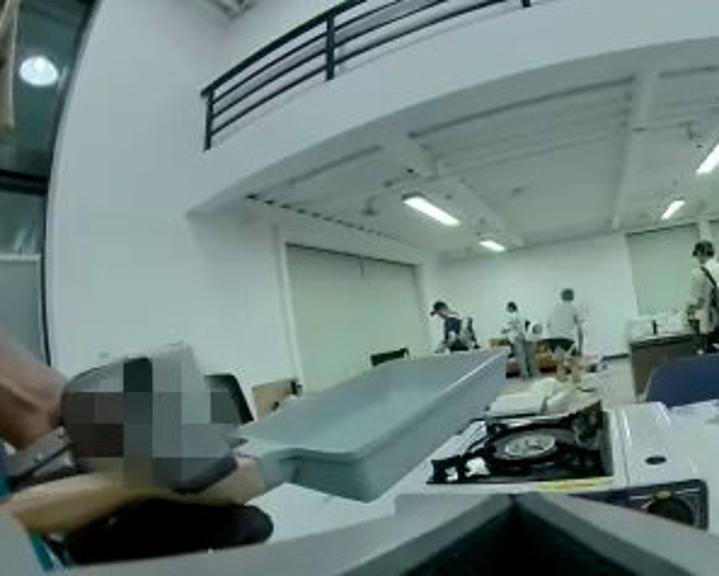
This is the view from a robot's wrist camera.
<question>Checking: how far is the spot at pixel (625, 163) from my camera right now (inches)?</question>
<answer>116.2 inches</answer>
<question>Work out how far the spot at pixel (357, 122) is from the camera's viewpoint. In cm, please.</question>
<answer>233.0 centimeters</answer>
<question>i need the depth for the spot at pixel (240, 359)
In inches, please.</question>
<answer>142.4 inches</answer>
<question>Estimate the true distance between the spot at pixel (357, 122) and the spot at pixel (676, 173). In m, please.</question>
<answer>3.796 meters</answer>
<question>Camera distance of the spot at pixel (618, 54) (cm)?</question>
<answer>142.3 centimeters</answer>
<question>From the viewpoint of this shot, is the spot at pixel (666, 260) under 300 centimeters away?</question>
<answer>Nope</answer>
